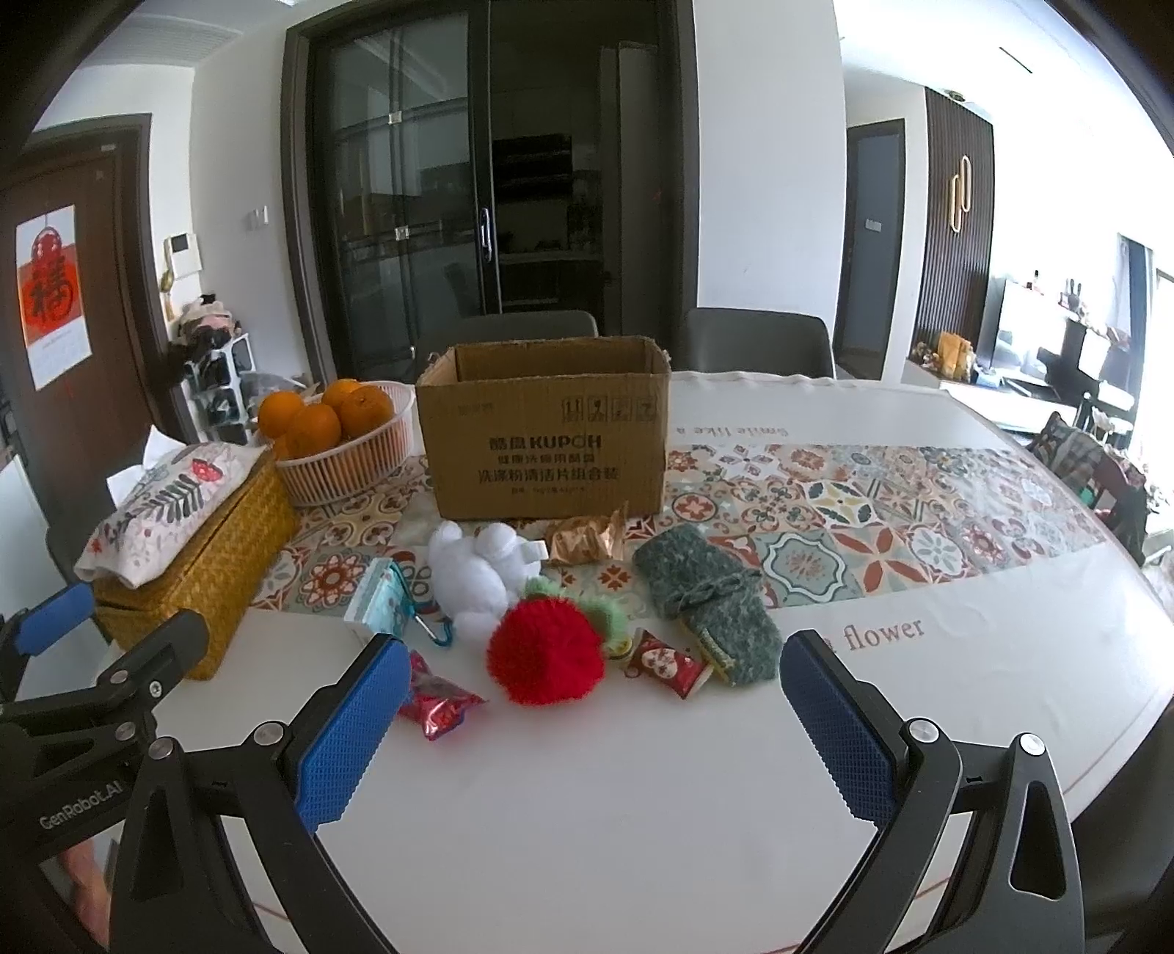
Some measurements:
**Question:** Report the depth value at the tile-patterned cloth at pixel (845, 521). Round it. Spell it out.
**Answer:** Forty-five centimetres.

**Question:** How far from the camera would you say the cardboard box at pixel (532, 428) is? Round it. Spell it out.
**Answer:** Forty centimetres.

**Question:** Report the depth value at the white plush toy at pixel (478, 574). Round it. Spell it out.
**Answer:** Thirty-three centimetres.

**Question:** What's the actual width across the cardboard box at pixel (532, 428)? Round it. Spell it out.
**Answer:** Twenty-three centimetres.

